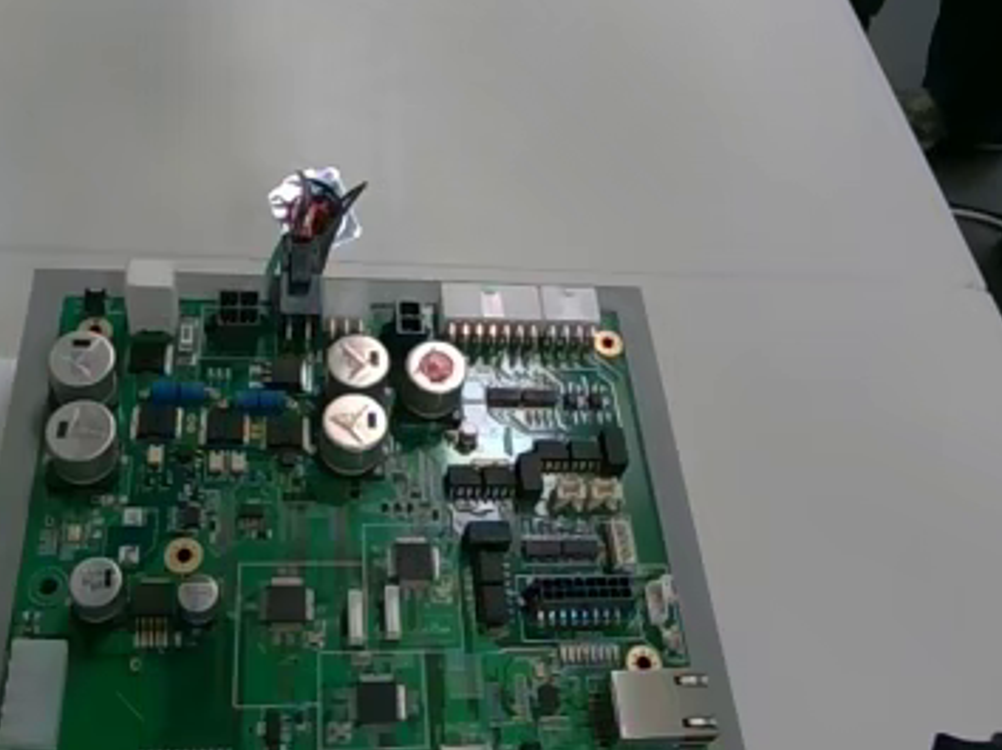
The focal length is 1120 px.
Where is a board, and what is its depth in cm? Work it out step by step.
Pixel: (516, 578)
Endpoints: (23, 550), (663, 542)
Span in the image = sqrt((663 - 23)**2 + (550 - 542)**2) = 640 px
Physical span ~ 17.1 cm
Distance = focal length * physical span / span in the image = 1120 * 17.1 / 640 = 29.9 cm
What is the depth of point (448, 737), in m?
0.272
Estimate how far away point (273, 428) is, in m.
0.315
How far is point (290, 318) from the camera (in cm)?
32.8
